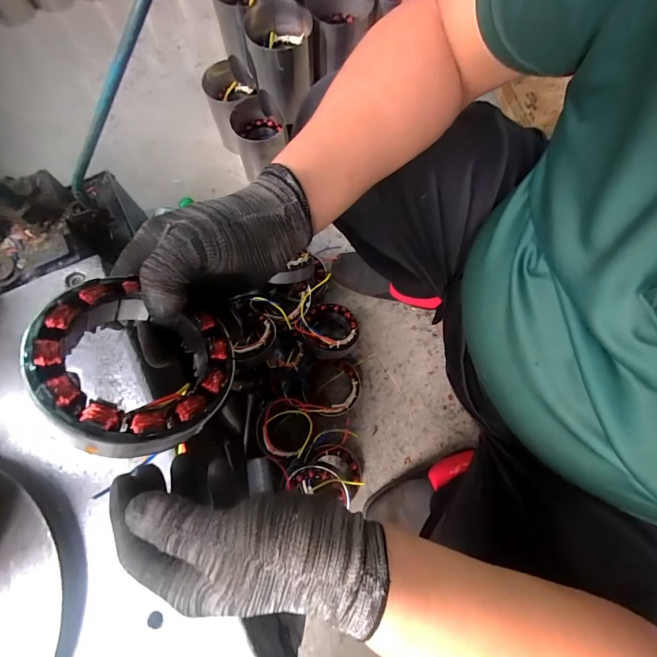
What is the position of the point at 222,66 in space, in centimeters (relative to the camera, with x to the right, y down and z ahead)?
(-24.1, -59.6, 85.5)

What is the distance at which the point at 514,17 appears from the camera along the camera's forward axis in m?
0.260

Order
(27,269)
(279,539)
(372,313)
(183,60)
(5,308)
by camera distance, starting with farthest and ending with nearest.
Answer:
1. (183,60)
2. (372,313)
3. (27,269)
4. (5,308)
5. (279,539)

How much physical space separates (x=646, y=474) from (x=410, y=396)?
1.852 feet

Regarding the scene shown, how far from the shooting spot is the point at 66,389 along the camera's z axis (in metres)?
0.203

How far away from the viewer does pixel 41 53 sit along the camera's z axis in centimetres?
107.0

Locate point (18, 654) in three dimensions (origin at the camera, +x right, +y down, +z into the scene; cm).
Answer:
(-24.7, 26.0, 30.1)

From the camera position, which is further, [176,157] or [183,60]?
[183,60]

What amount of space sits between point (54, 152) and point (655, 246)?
4.380ft

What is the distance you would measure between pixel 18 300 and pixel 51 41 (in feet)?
3.803

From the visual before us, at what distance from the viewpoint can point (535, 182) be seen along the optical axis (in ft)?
1.038

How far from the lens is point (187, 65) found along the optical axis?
3.468 ft

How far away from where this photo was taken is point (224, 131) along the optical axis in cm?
90.5

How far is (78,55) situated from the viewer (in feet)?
3.630

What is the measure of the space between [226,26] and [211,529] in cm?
91.7

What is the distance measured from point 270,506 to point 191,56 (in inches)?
49.85

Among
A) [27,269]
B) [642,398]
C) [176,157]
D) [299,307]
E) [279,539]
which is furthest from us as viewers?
[176,157]

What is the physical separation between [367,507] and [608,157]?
2.215ft

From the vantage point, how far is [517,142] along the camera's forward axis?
0.469 metres

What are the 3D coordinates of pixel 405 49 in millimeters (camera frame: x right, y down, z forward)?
(64, -230, 310)

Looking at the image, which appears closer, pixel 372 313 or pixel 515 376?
pixel 515 376

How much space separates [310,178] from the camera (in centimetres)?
28.7

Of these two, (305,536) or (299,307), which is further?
(299,307)
